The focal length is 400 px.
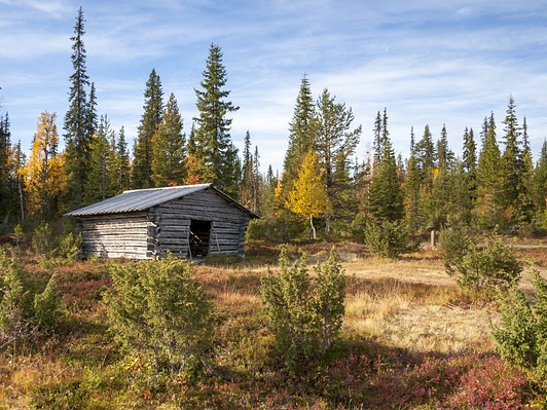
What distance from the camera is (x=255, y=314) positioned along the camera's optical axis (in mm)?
9420

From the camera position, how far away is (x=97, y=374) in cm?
612

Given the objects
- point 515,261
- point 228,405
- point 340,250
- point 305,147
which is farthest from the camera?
point 305,147

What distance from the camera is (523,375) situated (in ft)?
19.6

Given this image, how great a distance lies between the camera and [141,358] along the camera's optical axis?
262 inches

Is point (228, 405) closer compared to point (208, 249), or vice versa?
point (228, 405)

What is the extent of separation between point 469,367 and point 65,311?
27.9 feet

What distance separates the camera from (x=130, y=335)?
647 cm

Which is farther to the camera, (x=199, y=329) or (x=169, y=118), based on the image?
(x=169, y=118)

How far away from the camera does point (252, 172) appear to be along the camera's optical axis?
77.8m

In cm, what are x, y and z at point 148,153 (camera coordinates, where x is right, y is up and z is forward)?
(-1424, 586, 4440)

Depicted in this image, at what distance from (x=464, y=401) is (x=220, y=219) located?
17.8 metres

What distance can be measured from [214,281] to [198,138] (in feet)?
72.4

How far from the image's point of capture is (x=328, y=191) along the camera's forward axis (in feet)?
116

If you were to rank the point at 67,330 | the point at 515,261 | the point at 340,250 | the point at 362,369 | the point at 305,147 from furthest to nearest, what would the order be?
the point at 305,147, the point at 340,250, the point at 515,261, the point at 67,330, the point at 362,369

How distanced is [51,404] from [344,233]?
2984 centimetres

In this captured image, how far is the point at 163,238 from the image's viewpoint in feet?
65.1

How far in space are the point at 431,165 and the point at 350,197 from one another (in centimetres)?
4571

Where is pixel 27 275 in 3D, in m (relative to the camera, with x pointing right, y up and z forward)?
(-5.60, -1.61, 8.74)

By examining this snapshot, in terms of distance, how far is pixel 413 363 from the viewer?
24.0 feet

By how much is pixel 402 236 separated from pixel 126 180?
1299 inches

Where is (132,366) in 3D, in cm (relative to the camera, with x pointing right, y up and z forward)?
(-239, -272, 656)

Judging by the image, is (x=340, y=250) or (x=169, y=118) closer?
(x=340, y=250)
